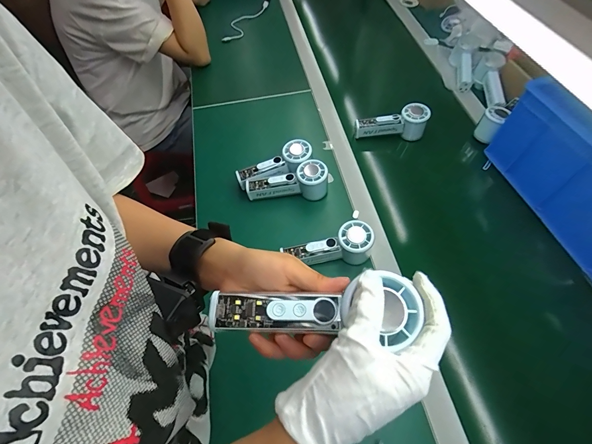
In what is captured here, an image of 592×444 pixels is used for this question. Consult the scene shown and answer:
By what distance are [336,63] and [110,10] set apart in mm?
1372

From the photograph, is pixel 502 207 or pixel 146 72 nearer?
pixel 502 207

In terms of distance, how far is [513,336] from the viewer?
0.565 m

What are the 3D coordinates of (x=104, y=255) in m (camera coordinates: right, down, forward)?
(-0.124, 0.022, 0.201)

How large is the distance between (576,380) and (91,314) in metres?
0.712

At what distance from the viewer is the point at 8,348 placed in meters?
0.149

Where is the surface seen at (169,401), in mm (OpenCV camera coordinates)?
(-97, 137, 237)

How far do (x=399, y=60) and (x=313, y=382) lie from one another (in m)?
1.201

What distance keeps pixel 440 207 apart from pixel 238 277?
2.140ft

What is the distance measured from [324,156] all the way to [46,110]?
1.759ft

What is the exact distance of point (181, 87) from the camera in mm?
1045

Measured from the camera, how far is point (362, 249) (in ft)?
1.609

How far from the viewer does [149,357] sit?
0.717ft

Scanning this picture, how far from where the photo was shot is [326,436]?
0.577 feet

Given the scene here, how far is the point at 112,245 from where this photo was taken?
0.209 m

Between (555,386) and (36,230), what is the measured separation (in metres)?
0.756

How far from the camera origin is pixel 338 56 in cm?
179.1

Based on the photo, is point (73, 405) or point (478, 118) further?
point (478, 118)

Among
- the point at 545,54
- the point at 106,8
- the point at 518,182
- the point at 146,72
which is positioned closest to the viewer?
the point at 545,54

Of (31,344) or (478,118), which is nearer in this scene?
(31,344)

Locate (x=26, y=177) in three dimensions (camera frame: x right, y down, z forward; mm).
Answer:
(-149, -25, 172)

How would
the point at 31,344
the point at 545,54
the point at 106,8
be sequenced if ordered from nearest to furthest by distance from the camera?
the point at 31,344 → the point at 545,54 → the point at 106,8

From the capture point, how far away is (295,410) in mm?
182
